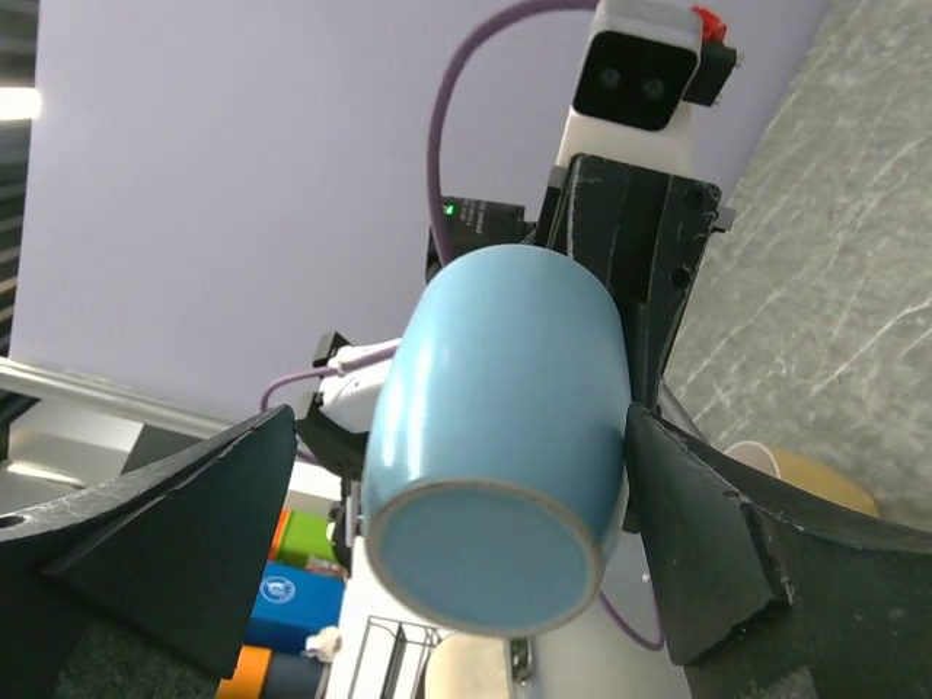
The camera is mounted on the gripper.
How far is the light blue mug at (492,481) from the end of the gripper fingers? around 3.2 cm
